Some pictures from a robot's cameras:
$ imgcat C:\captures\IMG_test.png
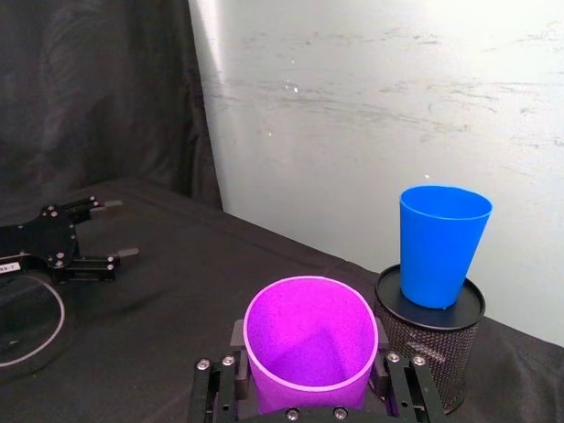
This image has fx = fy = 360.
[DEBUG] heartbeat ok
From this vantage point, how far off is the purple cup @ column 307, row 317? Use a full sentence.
The purple cup @ column 307, row 317 appears at a camera distance of 0.16 m.
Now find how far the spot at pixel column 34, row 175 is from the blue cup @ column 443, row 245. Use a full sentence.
In the real scene, the blue cup @ column 443, row 245 and the spot at pixel column 34, row 175 are separated by 0.81 m, point to point.
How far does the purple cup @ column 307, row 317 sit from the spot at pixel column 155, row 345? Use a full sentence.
The direct distance between the spot at pixel column 155, row 345 and the purple cup @ column 307, row 317 works out to 0.28 m.
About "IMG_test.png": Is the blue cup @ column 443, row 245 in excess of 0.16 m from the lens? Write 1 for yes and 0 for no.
1
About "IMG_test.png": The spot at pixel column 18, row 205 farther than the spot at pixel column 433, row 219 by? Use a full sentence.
The additional distance from the camera to the spot at pixel column 18, row 205, beyond the spot at pixel column 433, row 219, is 0.51 m.
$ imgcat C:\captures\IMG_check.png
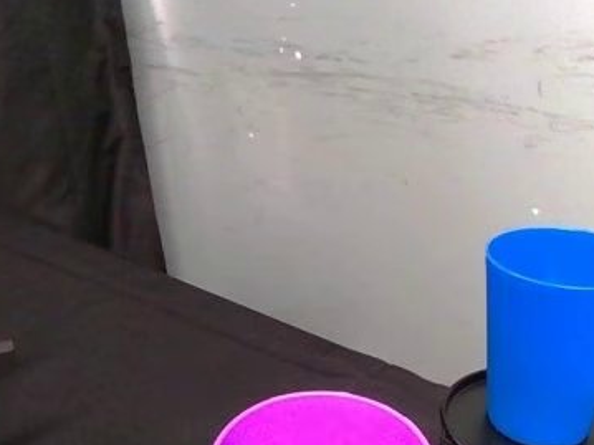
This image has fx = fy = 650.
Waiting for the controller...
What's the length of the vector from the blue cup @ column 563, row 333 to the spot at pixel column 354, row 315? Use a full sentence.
From the blue cup @ column 563, row 333 to the spot at pixel column 354, row 315 it is 0.68 m.
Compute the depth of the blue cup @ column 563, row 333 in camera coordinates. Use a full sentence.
The distance from the camera to the blue cup @ column 563, row 333 is 0.25 m.
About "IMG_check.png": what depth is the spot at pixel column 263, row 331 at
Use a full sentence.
The camera is separated from the spot at pixel column 263, row 331 by 0.56 m.
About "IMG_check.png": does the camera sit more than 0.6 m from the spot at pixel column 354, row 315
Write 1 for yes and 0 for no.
1
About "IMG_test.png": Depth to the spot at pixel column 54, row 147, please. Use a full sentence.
From where the picture was taken, the spot at pixel column 54, row 147 is about 0.75 m away.
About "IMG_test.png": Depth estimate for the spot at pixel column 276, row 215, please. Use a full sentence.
The spot at pixel column 276, row 215 lies at roughly 1.03 m from the camera.
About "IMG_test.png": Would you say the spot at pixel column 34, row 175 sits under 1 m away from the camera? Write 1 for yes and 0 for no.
1
